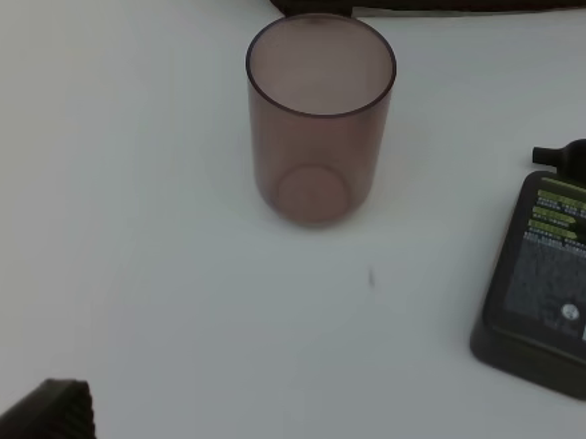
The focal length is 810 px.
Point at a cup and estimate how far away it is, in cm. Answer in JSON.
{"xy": [319, 118], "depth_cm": 35.4}
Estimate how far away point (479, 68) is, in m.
0.511
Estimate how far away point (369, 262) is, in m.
0.428
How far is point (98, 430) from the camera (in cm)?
37.0
